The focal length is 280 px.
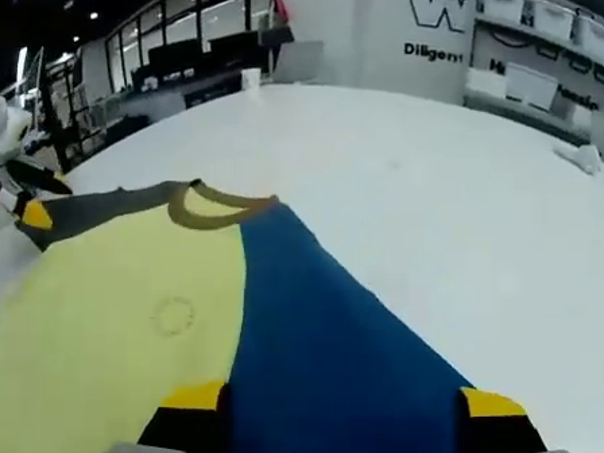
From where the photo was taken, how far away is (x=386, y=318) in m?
0.165

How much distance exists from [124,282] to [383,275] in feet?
0.707

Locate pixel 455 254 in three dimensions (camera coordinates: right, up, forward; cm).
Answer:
(12.6, -2.1, 21.2)

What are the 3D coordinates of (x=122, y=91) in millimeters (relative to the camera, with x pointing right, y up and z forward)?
(-3674, 2801, 4443)

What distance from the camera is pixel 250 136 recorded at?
0.479 m

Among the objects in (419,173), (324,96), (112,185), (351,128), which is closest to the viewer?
(419,173)

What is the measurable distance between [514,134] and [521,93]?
1455 mm

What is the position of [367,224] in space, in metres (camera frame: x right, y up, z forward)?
(0.058, 0.002, 0.252)

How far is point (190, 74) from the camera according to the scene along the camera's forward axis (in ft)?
7.641

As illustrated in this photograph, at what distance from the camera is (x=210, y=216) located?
0.272 metres

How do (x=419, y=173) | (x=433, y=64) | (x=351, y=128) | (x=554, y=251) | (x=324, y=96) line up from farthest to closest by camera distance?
(x=433, y=64), (x=324, y=96), (x=351, y=128), (x=419, y=173), (x=554, y=251)

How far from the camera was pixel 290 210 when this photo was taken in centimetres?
26.1

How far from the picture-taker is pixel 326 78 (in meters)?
2.273

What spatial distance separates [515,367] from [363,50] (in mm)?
2646

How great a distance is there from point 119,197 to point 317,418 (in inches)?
14.81

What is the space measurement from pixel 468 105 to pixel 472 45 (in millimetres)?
629

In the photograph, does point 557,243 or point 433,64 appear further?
point 433,64

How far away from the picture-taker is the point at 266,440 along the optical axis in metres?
0.110

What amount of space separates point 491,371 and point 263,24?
9.330ft

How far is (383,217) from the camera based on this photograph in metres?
0.258

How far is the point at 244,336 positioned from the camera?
16.1 cm

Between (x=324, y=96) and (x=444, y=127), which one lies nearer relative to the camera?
(x=444, y=127)

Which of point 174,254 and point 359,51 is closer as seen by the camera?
point 174,254
